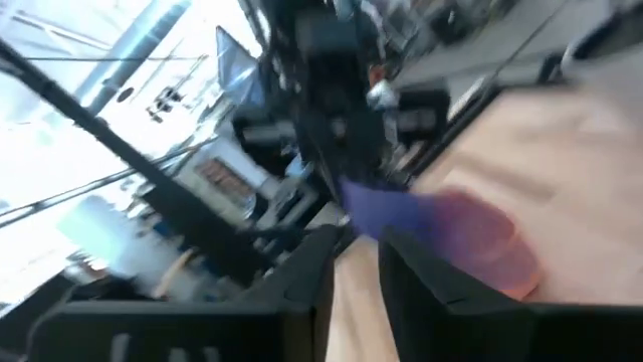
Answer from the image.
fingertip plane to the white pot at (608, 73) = 277 mm
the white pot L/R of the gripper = Right
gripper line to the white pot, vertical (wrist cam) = Up: 45 mm
